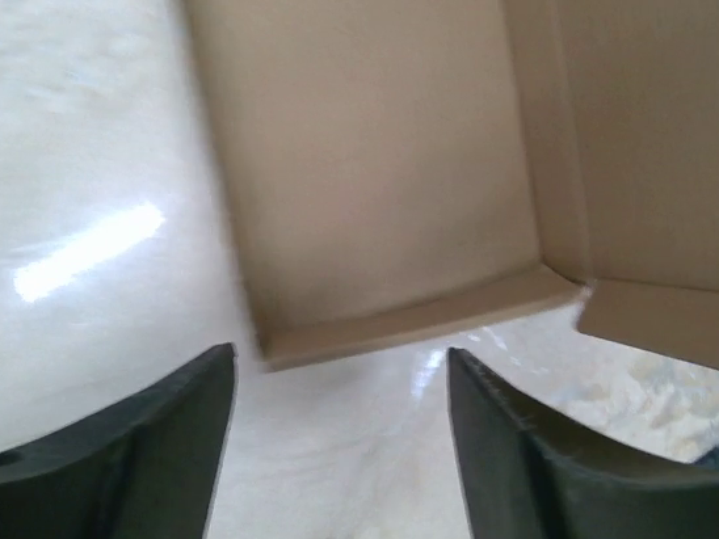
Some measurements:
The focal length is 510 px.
> Note to self: check how much farther the spot at (x=280, y=306) is from the camera than the spot at (x=164, y=521).
A. 118 mm
B. 83 mm
C. 168 mm
D. 58 mm
A
> The spot at (x=248, y=290) — depth?
A. 384 mm
B. 116 mm
C. 211 mm
C
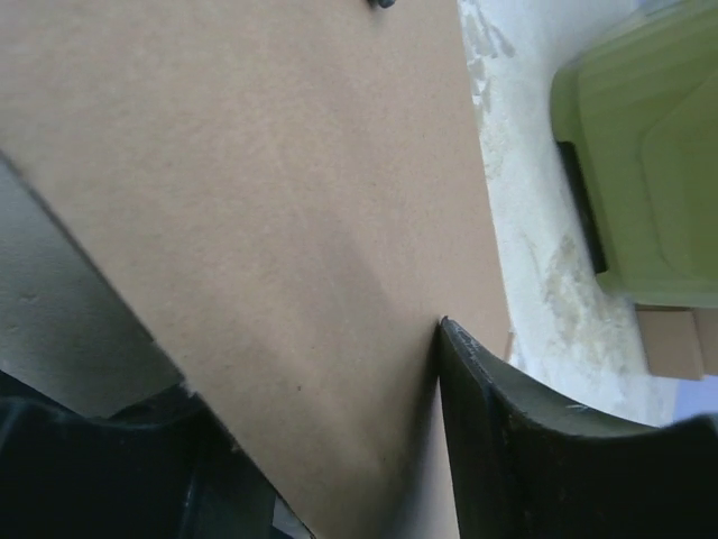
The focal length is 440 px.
> Note to self: check how much farther the spot at (x=555, y=304) is from the camera than the spot at (x=690, y=146).
A. 35 mm
B. 56 mm
C. 89 mm
D. 22 mm
B
> The spot at (x=194, y=350) — depth?
A. 63 mm
B. 135 mm
C. 30 mm
A
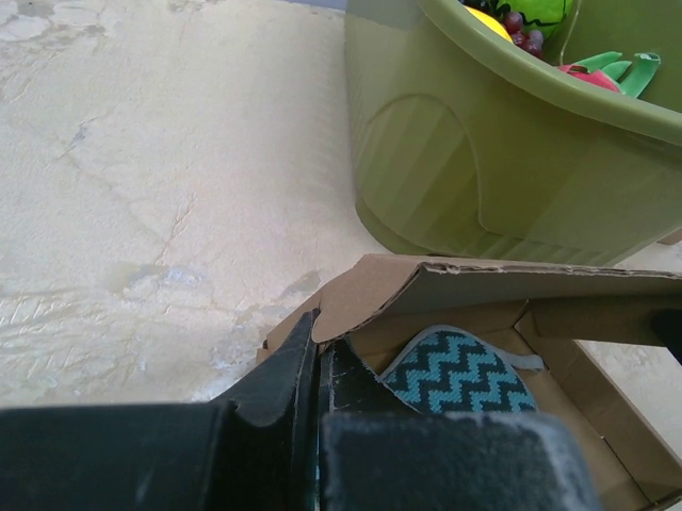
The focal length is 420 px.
> Note to self: check how much farther the spot at (x=129, y=301) is from the camera than the spot at (x=467, y=45).
A. 58 mm
B. 112 mm
C. 30 mm
A
> The spot at (x=94, y=236) — depth?
A. 249 mm
B. 136 mm
A
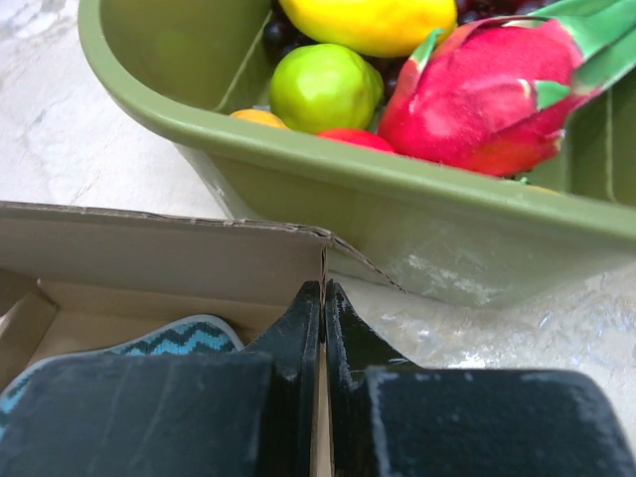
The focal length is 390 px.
> Note to self: check how much farther the spot at (x=241, y=330) is from the camera than the spot at (x=445, y=258).
A. 12 mm
B. 74 mm
C. 40 mm
D. 22 mm
B
> The spot at (x=615, y=166) — depth?
A. 232 mm
B. 495 mm
C. 109 mm
D. 1056 mm
A
